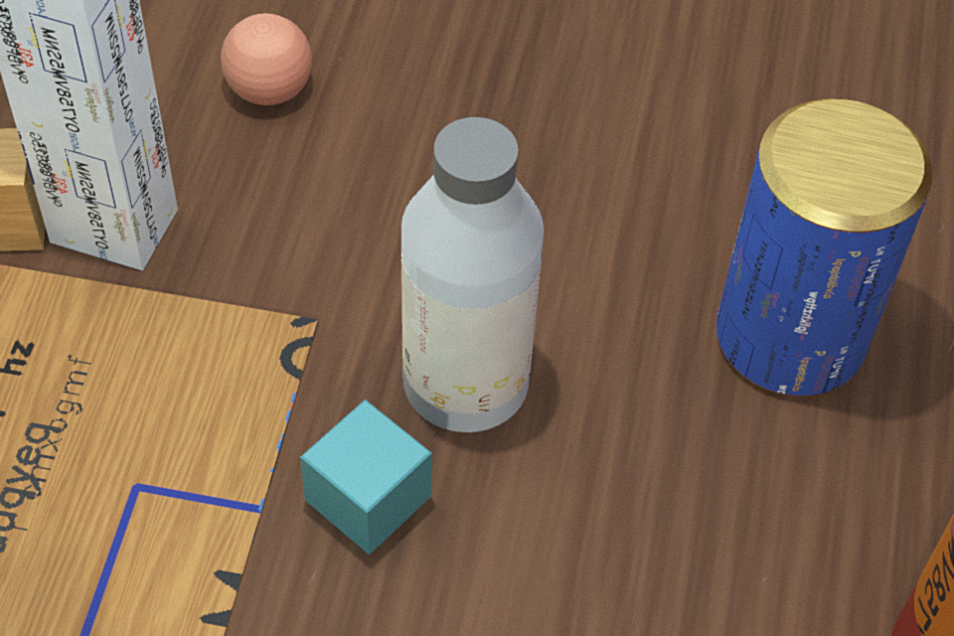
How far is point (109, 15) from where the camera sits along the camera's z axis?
0.644 m

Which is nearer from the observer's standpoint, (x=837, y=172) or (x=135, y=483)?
(x=837, y=172)

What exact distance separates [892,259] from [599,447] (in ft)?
0.472

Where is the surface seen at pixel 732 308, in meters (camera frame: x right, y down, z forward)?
(0.107, -0.004, 0.707)

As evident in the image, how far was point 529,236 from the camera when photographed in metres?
0.629

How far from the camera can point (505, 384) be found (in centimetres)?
68.9

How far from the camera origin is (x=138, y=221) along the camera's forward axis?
73.1 cm

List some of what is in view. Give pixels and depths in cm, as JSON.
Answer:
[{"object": "bottle", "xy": [470, 281], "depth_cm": 62.4}, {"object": "cube", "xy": [367, 476], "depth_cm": 65.5}]

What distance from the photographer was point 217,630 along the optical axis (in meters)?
0.653

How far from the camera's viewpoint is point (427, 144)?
80.1 centimetres

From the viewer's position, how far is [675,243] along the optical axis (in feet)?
2.530

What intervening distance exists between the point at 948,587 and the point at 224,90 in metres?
0.419

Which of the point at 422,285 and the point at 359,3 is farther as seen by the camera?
the point at 359,3

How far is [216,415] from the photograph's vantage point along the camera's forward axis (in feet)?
2.325

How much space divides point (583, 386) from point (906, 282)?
0.159m

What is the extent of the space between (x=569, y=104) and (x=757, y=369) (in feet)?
0.584

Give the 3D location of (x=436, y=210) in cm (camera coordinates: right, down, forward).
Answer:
(-1.5, -3.9, 61.7)

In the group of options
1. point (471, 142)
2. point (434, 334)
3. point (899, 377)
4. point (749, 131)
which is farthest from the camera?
point (749, 131)
